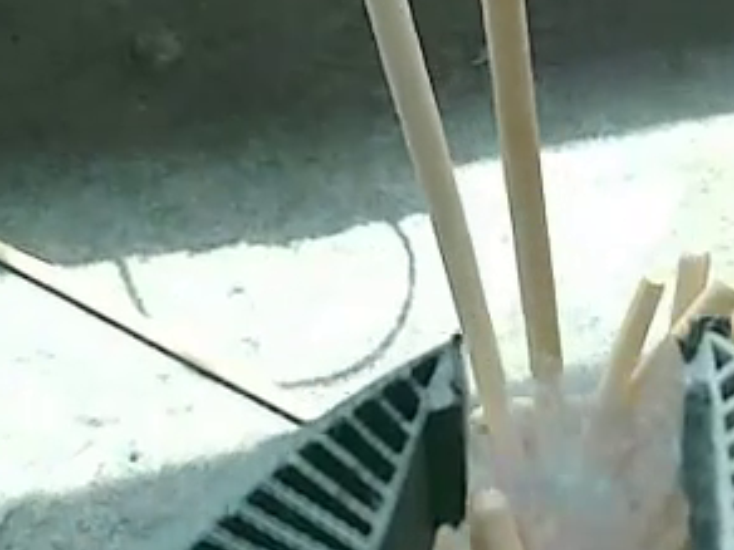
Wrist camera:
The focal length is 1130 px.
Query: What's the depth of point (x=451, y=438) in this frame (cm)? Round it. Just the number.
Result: 12
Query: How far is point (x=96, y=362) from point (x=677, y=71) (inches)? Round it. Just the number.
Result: 11
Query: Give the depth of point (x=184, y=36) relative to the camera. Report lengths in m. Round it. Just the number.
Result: 0.47
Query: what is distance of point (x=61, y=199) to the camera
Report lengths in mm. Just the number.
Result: 418
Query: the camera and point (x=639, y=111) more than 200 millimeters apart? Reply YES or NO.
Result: YES.
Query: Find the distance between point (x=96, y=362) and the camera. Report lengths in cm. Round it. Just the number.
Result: 38
